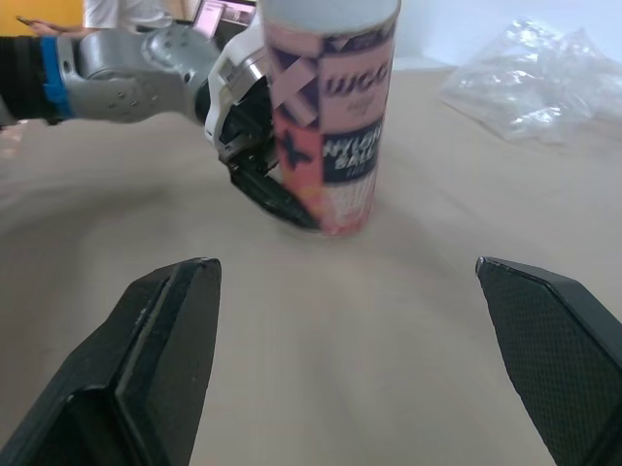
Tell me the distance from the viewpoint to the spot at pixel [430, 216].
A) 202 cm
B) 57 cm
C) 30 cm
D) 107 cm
C)

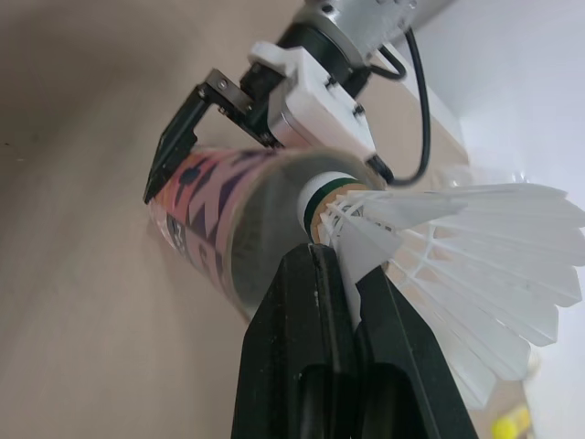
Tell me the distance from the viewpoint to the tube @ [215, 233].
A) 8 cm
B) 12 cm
B)

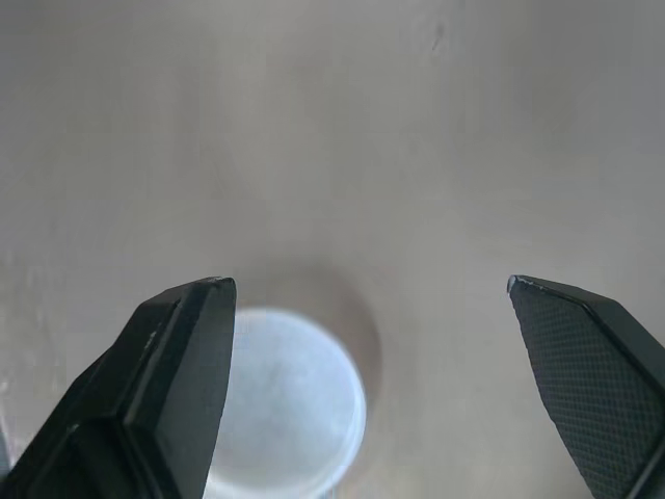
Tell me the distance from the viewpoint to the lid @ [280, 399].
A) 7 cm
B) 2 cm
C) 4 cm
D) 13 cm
D)

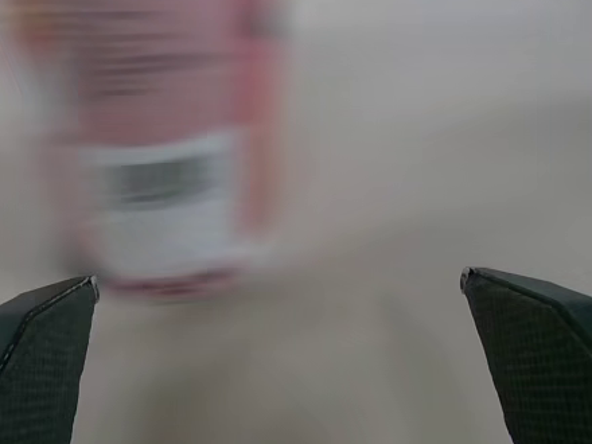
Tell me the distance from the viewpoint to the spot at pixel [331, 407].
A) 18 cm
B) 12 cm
B)

